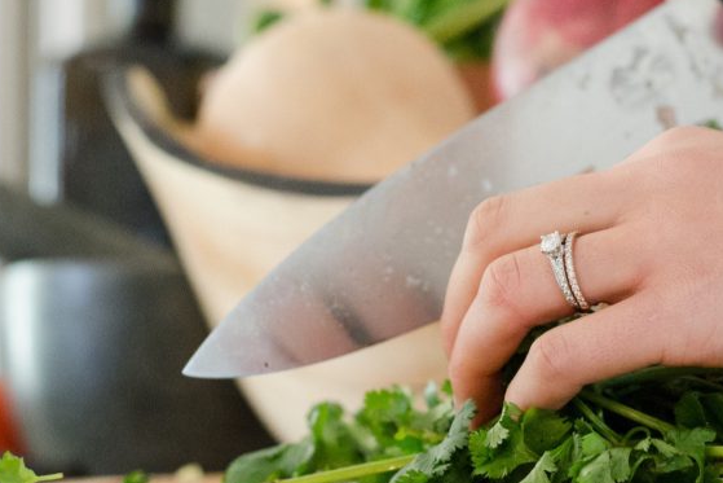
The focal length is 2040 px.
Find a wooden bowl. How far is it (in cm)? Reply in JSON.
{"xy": [254, 246], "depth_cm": 73.5}
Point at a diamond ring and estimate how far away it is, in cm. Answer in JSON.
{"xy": [565, 268], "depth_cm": 52.8}
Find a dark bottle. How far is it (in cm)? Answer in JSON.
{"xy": [141, 45], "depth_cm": 96.4}
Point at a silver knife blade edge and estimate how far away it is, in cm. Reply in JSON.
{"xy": [502, 156], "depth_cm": 61.5}
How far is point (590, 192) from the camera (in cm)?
53.2
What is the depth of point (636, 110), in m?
0.63
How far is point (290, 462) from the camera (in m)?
0.59
